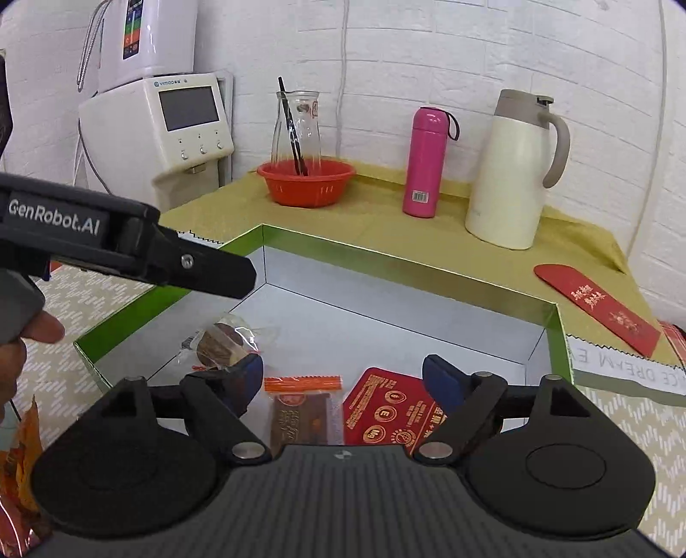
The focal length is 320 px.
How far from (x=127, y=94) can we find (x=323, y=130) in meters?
0.47

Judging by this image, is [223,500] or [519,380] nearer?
[223,500]

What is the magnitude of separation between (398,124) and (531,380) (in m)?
0.53

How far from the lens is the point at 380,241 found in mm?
461

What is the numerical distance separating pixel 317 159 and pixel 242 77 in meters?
0.34

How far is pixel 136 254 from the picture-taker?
0.09m

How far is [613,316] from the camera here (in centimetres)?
31.7

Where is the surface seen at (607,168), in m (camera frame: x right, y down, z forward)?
(0.506, -0.213, 0.433)

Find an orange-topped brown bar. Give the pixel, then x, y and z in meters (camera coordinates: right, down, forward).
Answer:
(303, 409), at (-0.027, 0.085, 0.197)

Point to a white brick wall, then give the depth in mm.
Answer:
(428, 51), 478 mm

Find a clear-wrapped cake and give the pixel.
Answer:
[223, 341]

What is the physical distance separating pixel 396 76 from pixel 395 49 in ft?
0.19

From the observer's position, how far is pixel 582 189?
0.48 meters

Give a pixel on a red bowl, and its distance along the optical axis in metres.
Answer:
(307, 183), 0.515 metres

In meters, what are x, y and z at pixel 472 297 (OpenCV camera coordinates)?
(0.103, 0.014, 0.244)

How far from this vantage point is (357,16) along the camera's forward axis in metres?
0.49

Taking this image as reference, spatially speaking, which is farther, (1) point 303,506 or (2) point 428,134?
(2) point 428,134

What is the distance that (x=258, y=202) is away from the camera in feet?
1.88

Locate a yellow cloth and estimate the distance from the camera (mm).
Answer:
(368,210), 562 mm

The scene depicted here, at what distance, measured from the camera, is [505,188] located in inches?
17.56

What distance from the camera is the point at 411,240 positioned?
475 millimetres

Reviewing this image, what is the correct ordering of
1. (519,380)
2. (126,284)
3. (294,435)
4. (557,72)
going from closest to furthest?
(294,435)
(519,380)
(126,284)
(557,72)

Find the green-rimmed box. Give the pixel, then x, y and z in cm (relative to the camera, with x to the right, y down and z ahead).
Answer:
[406, 265], at (5.0, -1.1, 25.8)
